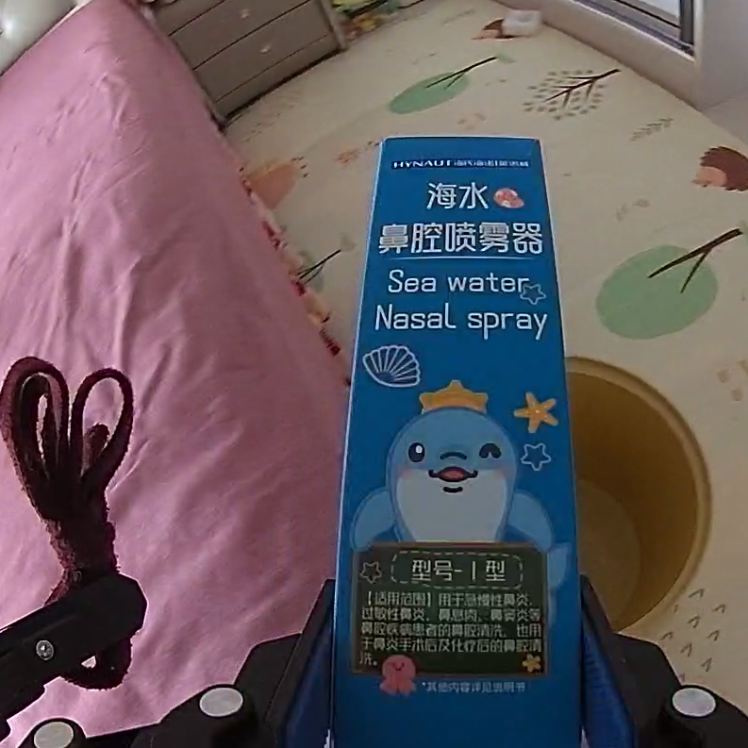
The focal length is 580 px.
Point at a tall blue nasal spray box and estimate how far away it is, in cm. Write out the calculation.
Location: (458, 616)
Endpoints: (342, 491), (573, 491)
Size in pixels = 573 − 342 = 231 px
True size ≈ 4.5 cm
Depth = focal length × true size ÷ size in pixels = 580 × 4.5 ÷ 231 = 11.3 cm
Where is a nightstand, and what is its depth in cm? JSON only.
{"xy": [255, 24], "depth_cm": 117.8}
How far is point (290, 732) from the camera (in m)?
0.076
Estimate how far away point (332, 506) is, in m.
0.327
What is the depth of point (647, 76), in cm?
105.0
